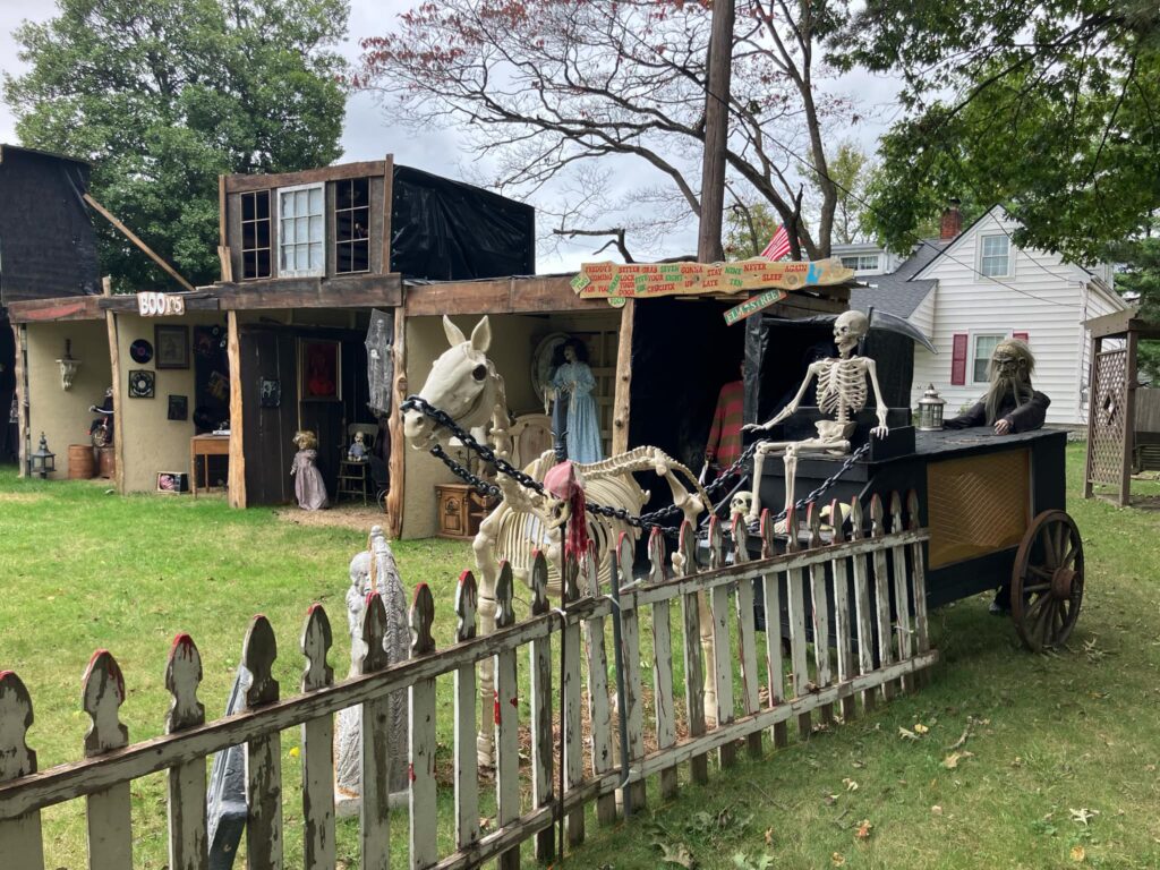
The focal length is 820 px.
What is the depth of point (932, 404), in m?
6.621
